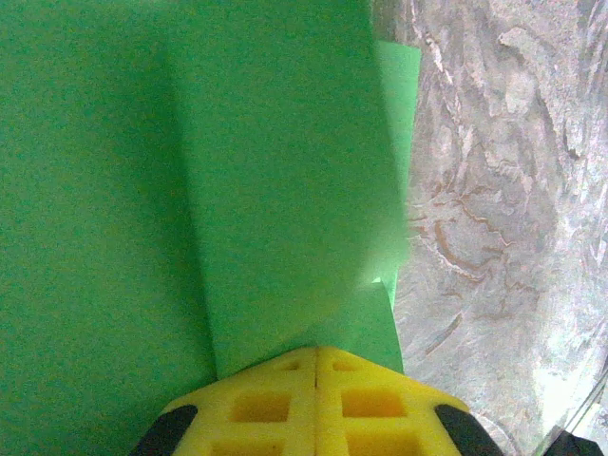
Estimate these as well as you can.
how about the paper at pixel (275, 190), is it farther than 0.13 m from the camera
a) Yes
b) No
b) No
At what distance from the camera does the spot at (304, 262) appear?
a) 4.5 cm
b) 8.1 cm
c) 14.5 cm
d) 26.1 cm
b) 8.1 cm
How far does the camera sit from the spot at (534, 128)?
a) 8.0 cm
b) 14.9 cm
b) 14.9 cm
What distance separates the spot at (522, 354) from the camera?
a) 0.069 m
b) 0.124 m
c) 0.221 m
c) 0.221 m
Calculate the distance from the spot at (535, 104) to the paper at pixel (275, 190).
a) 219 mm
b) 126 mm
b) 126 mm
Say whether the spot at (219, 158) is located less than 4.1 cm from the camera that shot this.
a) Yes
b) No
b) No
